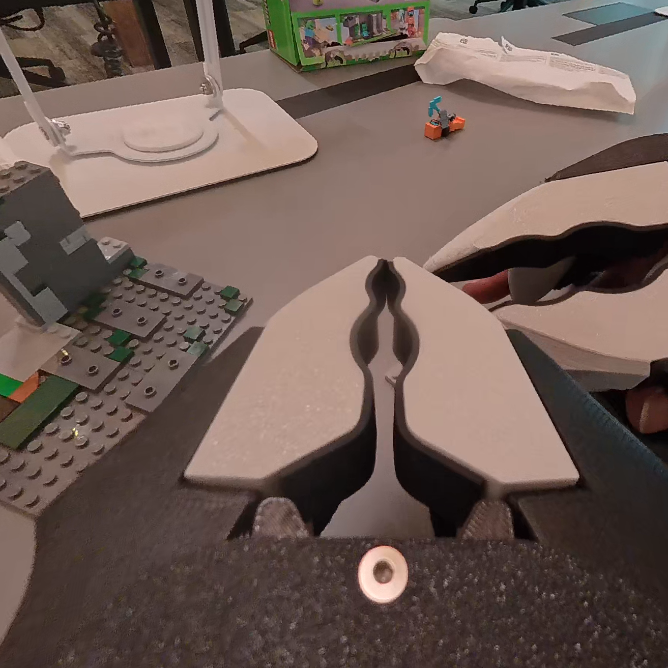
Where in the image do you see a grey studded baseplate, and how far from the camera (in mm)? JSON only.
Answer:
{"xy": [76, 385], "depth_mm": 213}

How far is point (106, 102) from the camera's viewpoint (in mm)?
418

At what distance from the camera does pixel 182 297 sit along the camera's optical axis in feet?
0.81

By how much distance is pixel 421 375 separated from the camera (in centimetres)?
8.2

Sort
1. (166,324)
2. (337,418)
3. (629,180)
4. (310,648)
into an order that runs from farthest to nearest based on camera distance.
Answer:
1. (166,324)
2. (629,180)
3. (337,418)
4. (310,648)

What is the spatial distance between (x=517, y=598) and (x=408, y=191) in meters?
0.30

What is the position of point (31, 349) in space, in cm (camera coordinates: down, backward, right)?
(0.5, -22.6, -14.5)

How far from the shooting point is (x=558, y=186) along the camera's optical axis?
4.93 inches

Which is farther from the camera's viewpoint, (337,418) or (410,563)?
(337,418)

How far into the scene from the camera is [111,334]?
23.2 cm

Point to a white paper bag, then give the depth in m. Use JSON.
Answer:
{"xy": [525, 73], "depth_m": 0.388}

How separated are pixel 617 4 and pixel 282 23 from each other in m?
0.84

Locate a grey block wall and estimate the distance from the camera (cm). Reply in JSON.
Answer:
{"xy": [23, 242], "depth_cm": 20.6}

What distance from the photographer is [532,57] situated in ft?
1.55

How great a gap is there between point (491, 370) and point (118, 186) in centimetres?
32.5

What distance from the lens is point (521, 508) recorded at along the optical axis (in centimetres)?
6.0

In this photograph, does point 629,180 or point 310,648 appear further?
point 629,180

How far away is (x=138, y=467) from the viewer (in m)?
0.07

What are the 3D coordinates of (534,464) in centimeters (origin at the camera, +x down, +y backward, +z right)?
(2.1, -6.5, 3.3)

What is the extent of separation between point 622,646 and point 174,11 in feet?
12.75
